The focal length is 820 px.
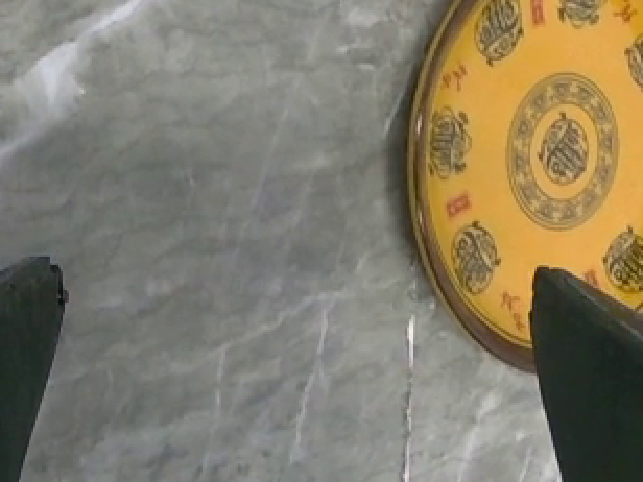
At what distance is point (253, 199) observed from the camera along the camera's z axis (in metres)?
0.23

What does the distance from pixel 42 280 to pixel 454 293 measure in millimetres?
146

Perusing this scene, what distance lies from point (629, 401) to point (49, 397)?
0.15 m

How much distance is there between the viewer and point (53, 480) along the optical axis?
0.706 feet

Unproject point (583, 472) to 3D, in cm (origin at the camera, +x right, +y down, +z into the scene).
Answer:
(3.8, 3.3, 12.0)

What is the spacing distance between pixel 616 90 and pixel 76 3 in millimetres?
195

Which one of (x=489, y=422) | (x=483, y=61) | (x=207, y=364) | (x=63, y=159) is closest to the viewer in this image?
(x=63, y=159)

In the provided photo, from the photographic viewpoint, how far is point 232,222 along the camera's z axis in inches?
9.05

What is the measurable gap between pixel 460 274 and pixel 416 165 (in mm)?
41

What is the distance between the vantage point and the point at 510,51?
0.877 ft

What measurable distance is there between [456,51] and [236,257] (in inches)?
3.67

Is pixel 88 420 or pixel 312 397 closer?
pixel 88 420

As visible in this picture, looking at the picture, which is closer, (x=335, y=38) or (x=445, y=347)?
(x=335, y=38)

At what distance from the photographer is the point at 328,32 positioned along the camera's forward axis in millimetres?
236

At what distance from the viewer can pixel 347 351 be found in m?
0.26

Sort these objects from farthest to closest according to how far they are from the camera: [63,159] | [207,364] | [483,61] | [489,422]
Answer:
[489,422] → [483,61] → [207,364] → [63,159]

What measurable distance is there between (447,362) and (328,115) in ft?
0.31

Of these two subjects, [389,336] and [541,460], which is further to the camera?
[541,460]

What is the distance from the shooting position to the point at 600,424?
11.3 cm

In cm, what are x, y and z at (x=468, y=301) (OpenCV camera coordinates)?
(4.7, 1.9, 26.3)

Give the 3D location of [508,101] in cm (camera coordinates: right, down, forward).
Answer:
(6.2, -4.7, 27.0)

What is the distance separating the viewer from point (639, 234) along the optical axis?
1.018 feet

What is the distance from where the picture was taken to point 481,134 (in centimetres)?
26.6
